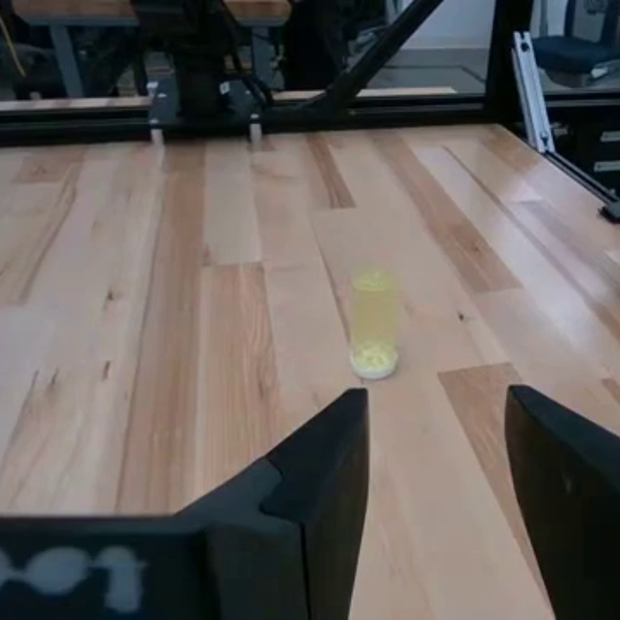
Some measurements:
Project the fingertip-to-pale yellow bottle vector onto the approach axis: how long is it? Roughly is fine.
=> around 7 inches
